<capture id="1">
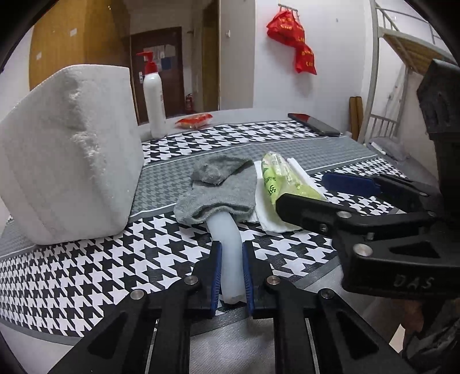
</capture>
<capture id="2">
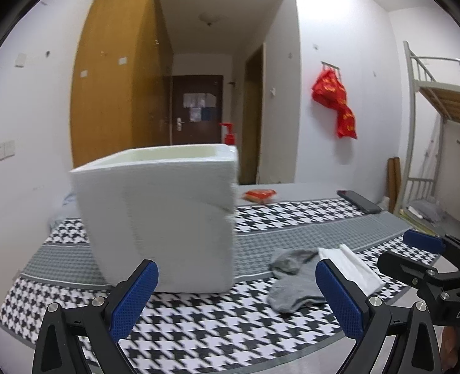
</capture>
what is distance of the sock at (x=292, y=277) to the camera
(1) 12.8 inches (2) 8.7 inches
2
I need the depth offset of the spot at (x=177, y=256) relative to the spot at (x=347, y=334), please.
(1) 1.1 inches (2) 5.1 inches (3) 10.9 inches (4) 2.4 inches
2
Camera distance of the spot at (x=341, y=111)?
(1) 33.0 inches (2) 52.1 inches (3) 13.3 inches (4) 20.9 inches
2
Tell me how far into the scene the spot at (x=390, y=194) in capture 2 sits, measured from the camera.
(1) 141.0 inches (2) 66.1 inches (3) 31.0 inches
2
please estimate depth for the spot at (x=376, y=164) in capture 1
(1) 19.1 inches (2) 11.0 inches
2
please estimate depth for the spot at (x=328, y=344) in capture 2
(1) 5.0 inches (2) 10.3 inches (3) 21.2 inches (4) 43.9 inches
1
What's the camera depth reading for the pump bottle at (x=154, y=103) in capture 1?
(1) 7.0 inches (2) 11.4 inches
2
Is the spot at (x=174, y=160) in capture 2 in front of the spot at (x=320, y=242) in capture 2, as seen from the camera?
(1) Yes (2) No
1
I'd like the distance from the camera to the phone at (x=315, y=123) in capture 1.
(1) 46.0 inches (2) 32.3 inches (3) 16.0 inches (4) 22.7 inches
3
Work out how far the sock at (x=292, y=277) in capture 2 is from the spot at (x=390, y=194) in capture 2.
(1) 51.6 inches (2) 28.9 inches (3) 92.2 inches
3
